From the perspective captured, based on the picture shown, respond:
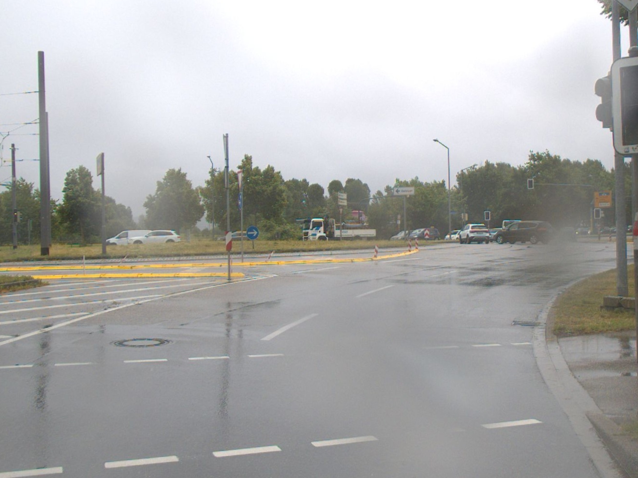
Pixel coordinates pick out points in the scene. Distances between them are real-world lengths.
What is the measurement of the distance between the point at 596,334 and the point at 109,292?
420 inches

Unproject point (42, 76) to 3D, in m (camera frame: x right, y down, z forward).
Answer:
(-12.12, -6.83, 34.98)

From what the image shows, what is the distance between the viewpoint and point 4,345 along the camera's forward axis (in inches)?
397

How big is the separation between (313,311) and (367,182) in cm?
3279

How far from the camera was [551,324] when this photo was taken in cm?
1144

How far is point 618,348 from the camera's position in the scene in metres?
9.18

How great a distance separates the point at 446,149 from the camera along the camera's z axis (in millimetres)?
44986

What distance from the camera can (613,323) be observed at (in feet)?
35.9

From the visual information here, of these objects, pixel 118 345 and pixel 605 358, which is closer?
pixel 605 358

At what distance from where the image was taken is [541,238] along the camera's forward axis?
55.9 m

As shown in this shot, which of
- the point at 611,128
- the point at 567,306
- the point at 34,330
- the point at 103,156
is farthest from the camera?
the point at 103,156

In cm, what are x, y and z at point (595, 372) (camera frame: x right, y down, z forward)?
(287, 132, 798)

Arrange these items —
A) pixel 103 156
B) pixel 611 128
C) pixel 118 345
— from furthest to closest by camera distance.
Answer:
pixel 103 156, pixel 118 345, pixel 611 128

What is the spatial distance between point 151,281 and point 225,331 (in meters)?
2.30

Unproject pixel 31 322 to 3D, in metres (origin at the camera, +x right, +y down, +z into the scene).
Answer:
(-4.41, 1.22, 12.30)

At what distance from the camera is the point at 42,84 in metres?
34.9

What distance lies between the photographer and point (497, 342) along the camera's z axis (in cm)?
1011

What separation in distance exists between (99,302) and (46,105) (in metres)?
22.3

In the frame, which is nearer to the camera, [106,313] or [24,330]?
[24,330]

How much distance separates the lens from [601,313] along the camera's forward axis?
475 inches

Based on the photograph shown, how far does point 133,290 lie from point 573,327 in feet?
34.8

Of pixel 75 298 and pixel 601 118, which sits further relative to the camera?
pixel 75 298

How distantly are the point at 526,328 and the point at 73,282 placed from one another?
12.7 m
